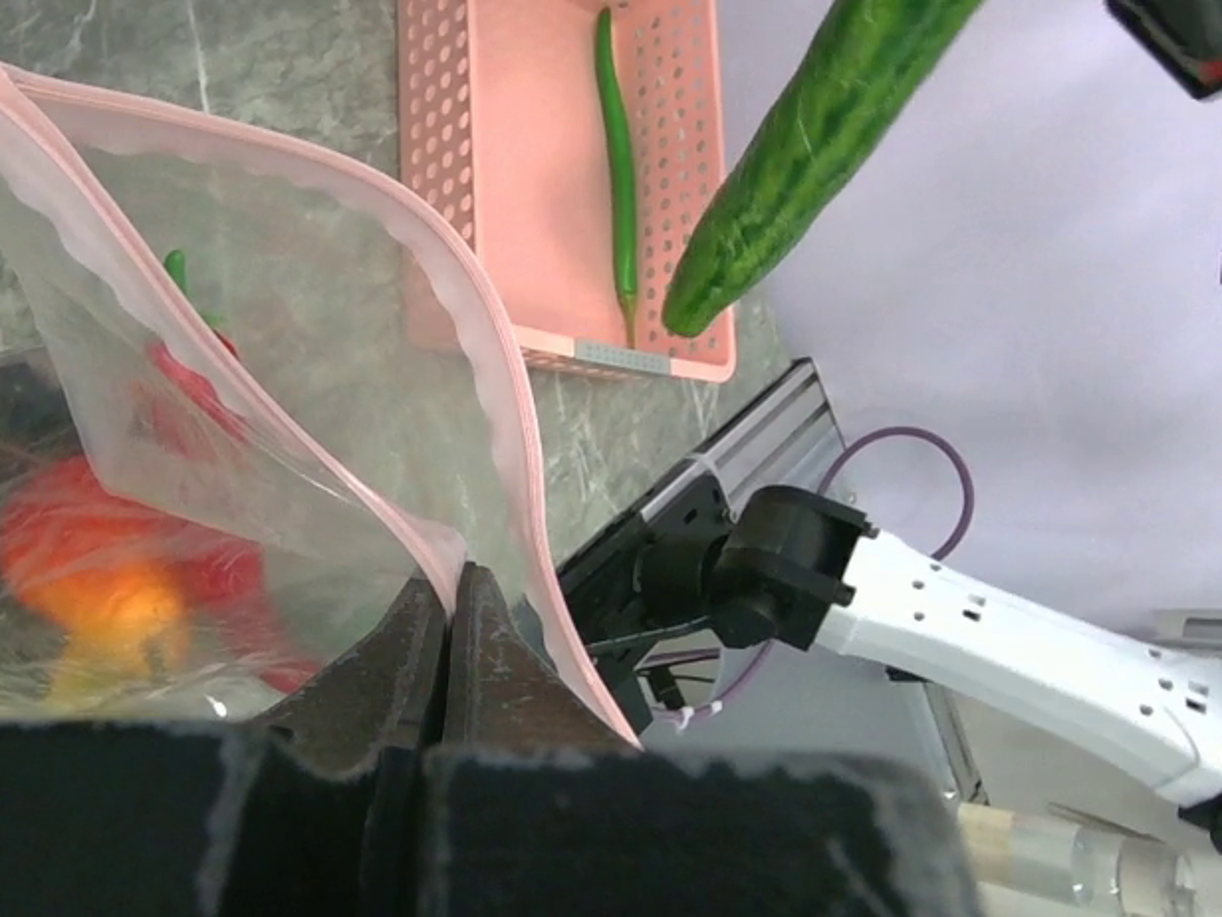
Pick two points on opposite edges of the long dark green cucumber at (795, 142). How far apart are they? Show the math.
Real size: about 3.0 cm
Endpoints: (764, 119), (849, 181)
Apparent size = sqrt((849 - 764)^2 + (181 - 119)^2) = 105 px
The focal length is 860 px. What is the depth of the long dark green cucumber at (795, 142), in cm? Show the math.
Distance from the camera = focal length * real size / apparent size = 860 * 3.0 / 105 = 24.6 cm
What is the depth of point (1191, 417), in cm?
58.2
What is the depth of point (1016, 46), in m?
0.55
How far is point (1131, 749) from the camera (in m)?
0.41
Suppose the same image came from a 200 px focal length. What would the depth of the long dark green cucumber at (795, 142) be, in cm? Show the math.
Distance from the camera = focal length * real size / apparent size = 200 * 3.0 / 105 = 5.7 cm
